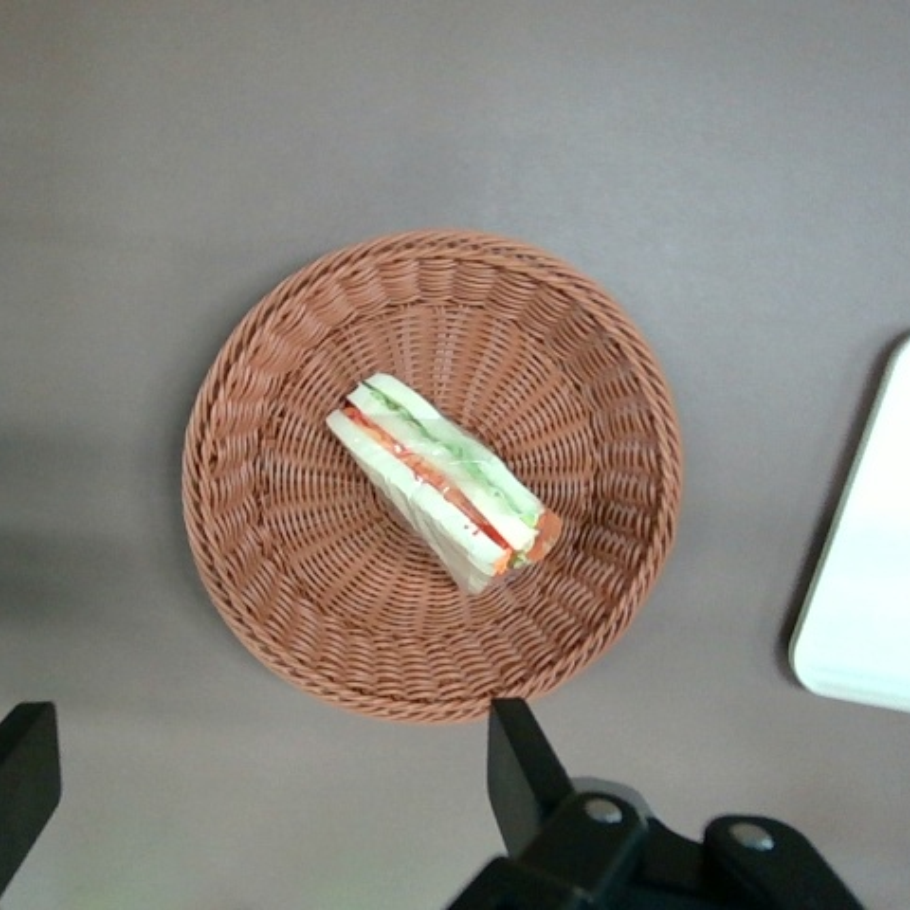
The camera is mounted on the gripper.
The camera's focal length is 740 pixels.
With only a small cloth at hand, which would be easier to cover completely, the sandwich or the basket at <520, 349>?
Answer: The sandwich.
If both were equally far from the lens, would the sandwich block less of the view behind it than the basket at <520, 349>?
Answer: Yes.
